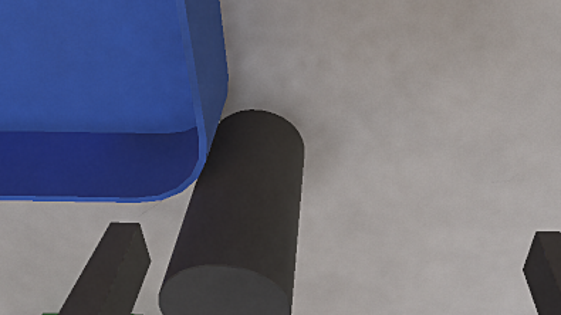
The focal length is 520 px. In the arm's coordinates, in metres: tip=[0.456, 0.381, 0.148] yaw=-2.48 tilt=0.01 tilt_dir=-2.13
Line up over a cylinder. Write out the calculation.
Cylinder: at (239, 236)
Where the gripper would land: (336, 40)
Gap right in the image ≈ -0.031 m
Gap up in the image ≈ -0.034 m
Image right, in the arm's axes = (cos(yaw), sin(yaw)) = (cos(-2.48), sin(-2.48)) = (-0.789, -0.614)
Image up, in the arm's axes = (-sin(yaw), cos(yaw)) = (0.614, -0.789)
Move = gap right × image right + gap up × image up = -0.031 × (-0.789, -0.614) + (-0.034) × (0.614, -0.789) = (0.004, 0.046) m
Target = tip + move = (0.456, 0.381) + (0.004, 0.046) = (0.460, 0.427) m
Length of the move = √(0.004² + 0.046²) = 0.046 m
Lined up before moving (within 0.02 m)? 0.046 ≥ 0.02, so no
